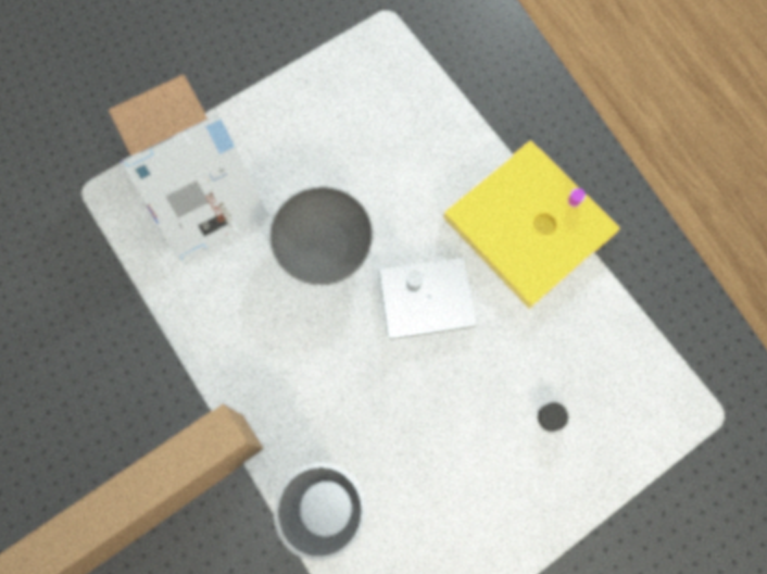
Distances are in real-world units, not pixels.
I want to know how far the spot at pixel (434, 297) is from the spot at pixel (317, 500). 21 cm
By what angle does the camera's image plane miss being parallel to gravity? 75°
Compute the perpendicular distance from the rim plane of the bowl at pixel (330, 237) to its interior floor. 3 cm
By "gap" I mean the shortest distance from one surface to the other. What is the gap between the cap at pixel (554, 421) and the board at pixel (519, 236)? 9 cm
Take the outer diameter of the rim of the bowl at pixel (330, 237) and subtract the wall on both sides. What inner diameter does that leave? 10 cm
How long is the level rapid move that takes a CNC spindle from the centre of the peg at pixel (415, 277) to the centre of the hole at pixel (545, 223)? 14 cm
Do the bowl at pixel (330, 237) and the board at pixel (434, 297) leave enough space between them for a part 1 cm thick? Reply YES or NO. YES
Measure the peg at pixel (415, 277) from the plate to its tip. 3 cm
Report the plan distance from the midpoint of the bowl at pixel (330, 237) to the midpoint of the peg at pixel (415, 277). 10 cm
